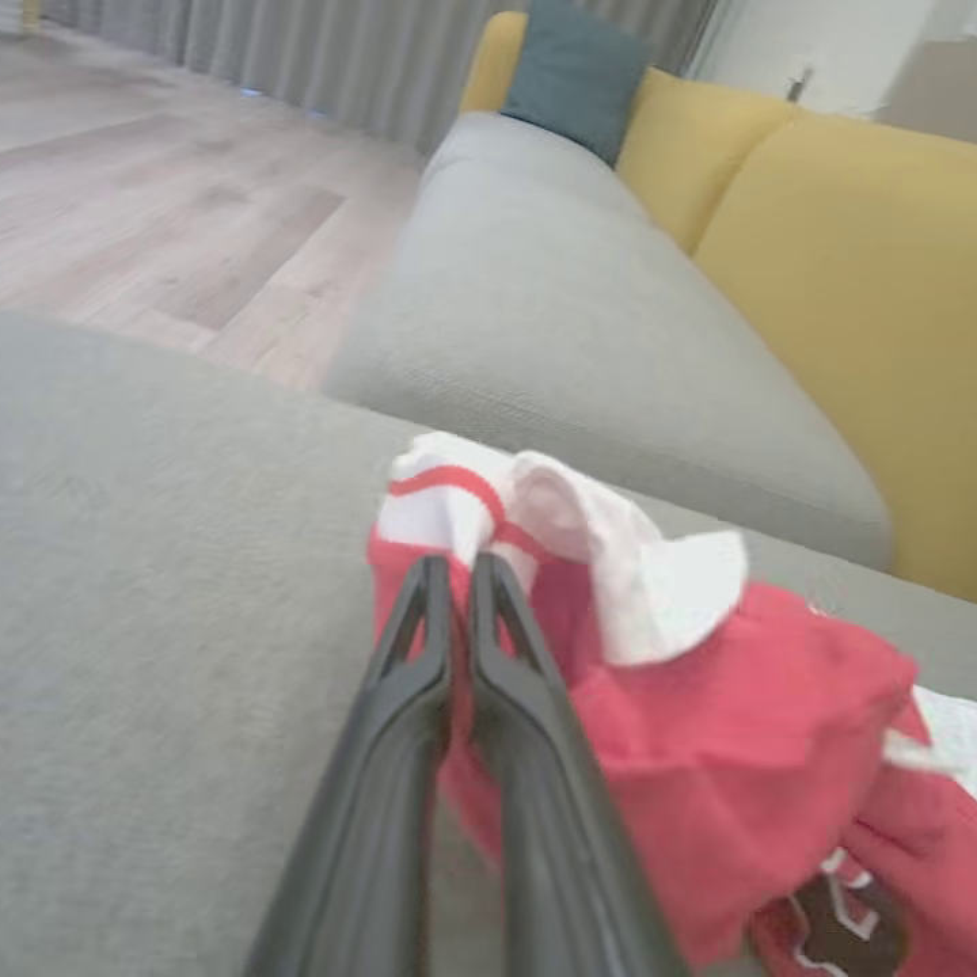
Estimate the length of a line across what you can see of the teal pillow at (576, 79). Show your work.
True size ≈ 42.9 cm
Opposite edges: (519, 60), (632, 98)
Size in the image = √((632 − 519)² + (98 − 60)²) = 119 px
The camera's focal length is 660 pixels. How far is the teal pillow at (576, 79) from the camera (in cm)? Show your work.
Distance = focal length × true size ÷ size in the image = 660 × 42.9 ÷ 119 = 237.9 cm
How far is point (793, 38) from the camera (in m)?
2.038
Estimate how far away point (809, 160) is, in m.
1.095
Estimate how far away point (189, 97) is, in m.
2.640
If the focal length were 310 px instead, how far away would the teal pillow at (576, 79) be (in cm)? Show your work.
Distance = focal length × true size ÷ size in the image = 310 × 42.9 ÷ 119 = 111.8 cm
